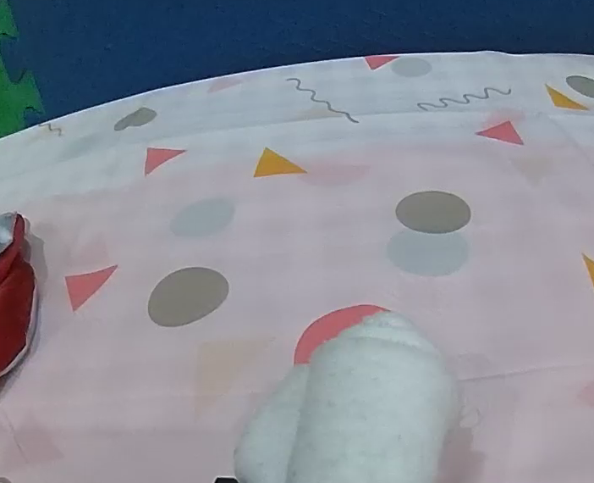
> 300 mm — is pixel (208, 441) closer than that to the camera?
Yep.
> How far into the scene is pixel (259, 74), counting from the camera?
376 mm.
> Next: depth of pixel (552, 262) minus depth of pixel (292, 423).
72 mm.
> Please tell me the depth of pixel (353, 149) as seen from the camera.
265 mm.
